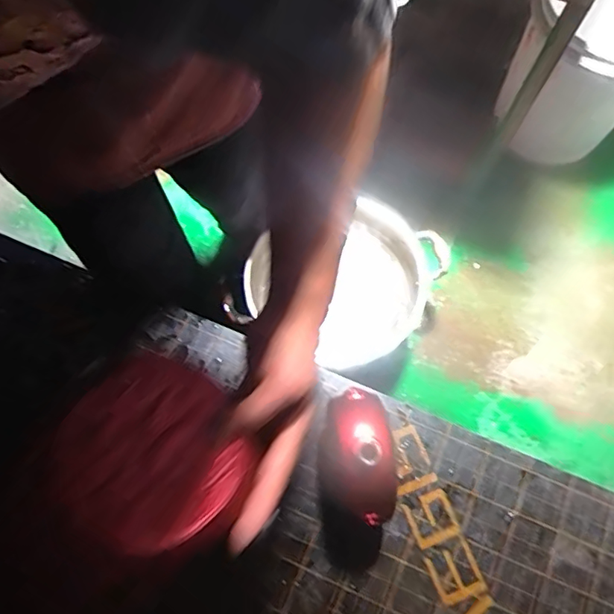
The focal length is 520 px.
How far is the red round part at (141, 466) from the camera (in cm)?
33.9
